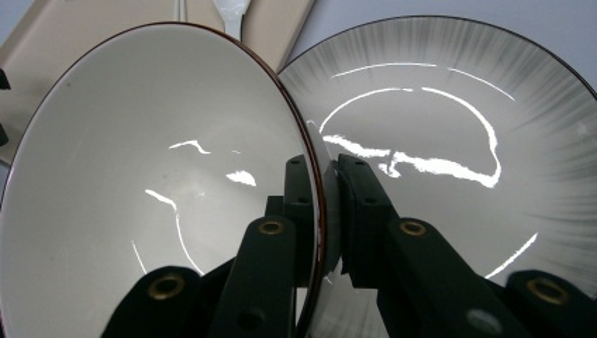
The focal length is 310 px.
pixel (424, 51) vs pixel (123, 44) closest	Pixel (123, 44)
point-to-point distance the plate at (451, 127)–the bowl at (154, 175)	173 mm
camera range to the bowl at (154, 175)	178 mm
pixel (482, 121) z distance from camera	165 mm
